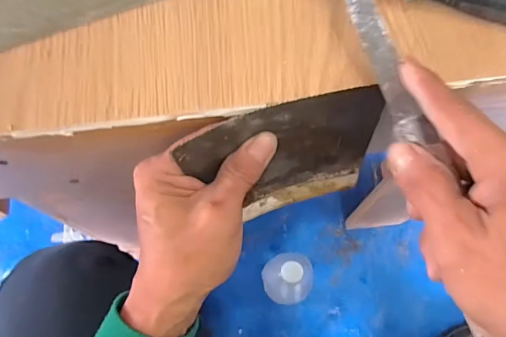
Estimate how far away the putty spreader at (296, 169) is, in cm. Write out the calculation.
Edges: (178, 168), (383, 102)
True size ≈ 15.8 cm
Apparent size = √((383 − 178)² + (168 − 102)²) = 215 px
Focal length ≈ 420 px
Depth = focal length × true size / apparent size = 420 × 15.8 / 215 = 30.9 cm
